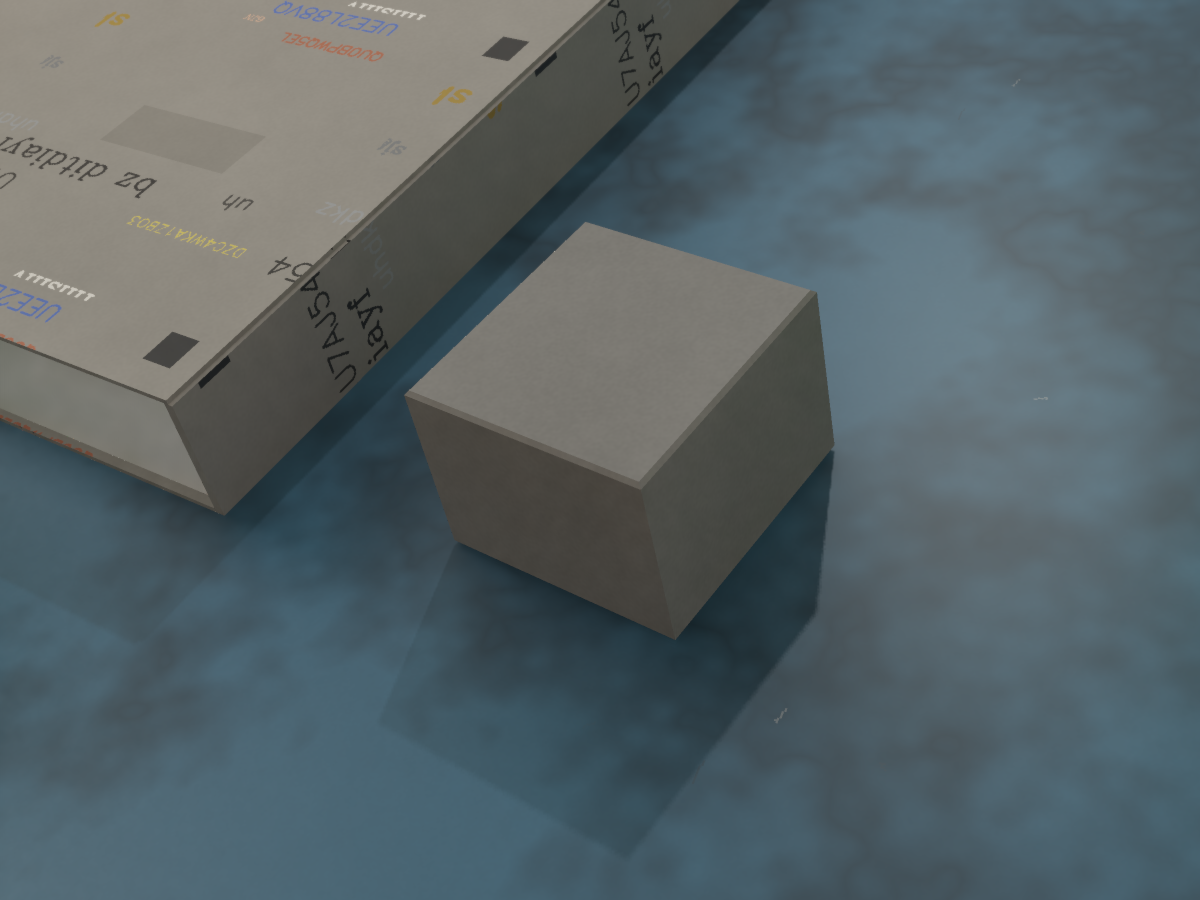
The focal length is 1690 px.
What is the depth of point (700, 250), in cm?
33.0
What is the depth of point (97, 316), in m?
0.302
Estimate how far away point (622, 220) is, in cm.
34.2
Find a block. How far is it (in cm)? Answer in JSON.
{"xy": [628, 422], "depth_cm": 24.7}
